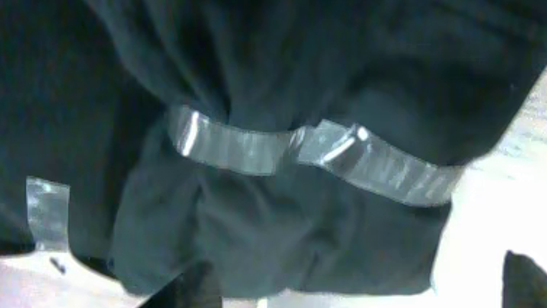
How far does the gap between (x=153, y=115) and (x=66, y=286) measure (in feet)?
0.493

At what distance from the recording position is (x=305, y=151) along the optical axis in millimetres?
140

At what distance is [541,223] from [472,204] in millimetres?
31

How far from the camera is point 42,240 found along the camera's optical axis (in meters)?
0.178

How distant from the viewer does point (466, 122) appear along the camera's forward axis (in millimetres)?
127

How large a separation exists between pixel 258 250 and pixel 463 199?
92mm

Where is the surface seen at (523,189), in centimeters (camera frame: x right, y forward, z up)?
(10.3, 18.5, -1.5)

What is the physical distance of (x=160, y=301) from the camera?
8.1cm

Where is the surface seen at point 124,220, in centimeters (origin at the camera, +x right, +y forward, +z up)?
(-4.7, 16.3, -2.1)

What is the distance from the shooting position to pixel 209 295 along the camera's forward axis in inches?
3.77

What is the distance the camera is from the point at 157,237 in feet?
0.528

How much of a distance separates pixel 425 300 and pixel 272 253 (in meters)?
0.100

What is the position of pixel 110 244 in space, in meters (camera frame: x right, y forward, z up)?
(-0.054, 0.171, -0.030)

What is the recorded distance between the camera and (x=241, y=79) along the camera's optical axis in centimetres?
12.6

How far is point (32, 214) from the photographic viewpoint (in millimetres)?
171

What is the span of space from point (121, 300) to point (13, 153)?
0.124 m

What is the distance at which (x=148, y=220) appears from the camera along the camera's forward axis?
16.0cm

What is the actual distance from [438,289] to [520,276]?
0.145m
